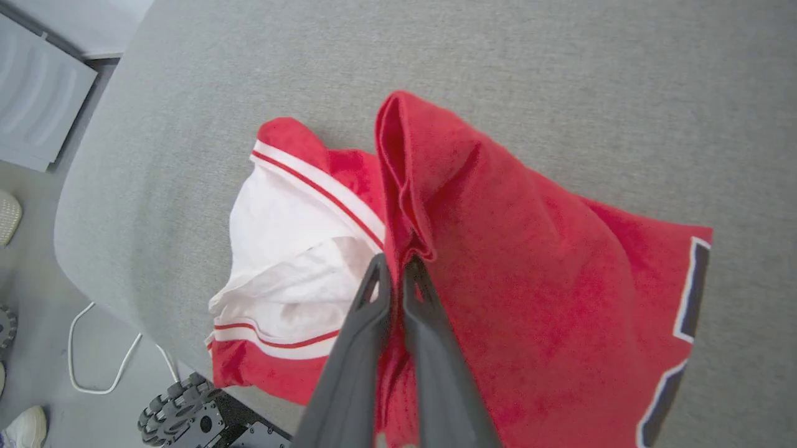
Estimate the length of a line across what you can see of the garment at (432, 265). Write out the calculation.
Actual span ≈ 27.2 cm
Edge pixels: (230, 220), (695, 324)
Span in the image = √((695 - 230)² + (324 - 220)²) = 476 px
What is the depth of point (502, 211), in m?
0.124
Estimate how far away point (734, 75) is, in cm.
16.2
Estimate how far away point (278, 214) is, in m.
0.202
